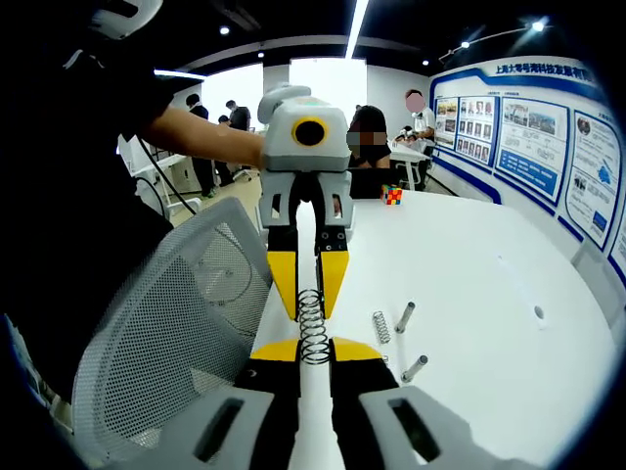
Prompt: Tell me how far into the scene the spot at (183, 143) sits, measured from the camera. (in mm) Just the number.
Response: 244

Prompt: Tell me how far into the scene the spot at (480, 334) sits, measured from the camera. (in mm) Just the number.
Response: 240

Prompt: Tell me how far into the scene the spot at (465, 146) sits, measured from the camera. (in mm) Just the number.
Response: 2497

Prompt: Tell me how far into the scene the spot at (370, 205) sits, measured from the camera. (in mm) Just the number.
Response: 665

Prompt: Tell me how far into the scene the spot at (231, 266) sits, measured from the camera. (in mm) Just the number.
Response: 333

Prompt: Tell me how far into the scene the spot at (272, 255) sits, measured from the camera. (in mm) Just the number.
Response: 151

